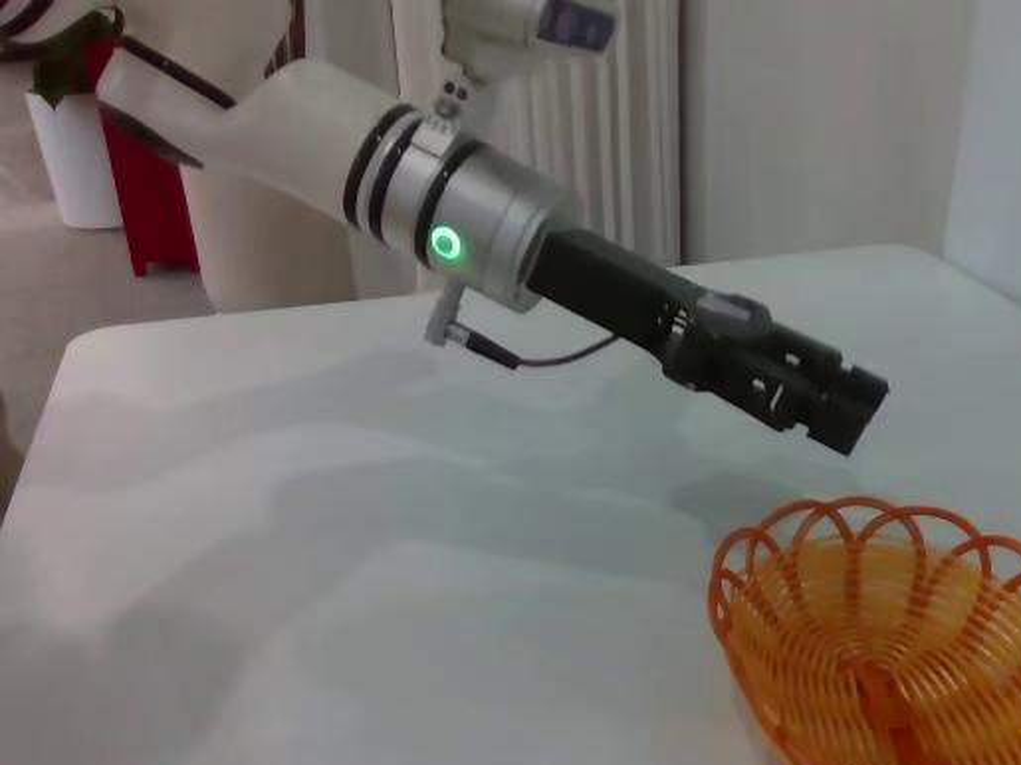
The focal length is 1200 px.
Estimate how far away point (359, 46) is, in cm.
173.4
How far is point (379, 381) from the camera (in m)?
0.696
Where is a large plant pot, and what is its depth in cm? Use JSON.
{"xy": [68, 129], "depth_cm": 287.3}
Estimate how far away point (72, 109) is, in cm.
284.9
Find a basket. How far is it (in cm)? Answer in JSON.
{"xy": [954, 732], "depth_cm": 41.3}
